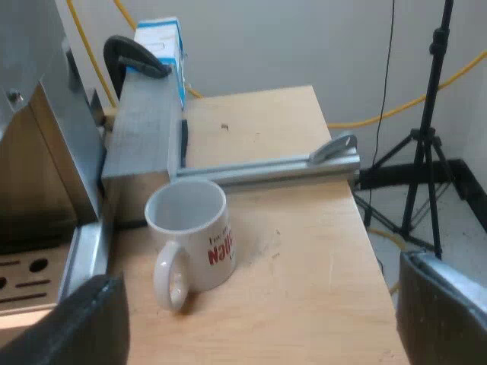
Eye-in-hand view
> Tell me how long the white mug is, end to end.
11.8 cm
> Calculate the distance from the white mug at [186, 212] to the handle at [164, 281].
10.1 cm
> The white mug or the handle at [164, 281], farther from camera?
the white mug
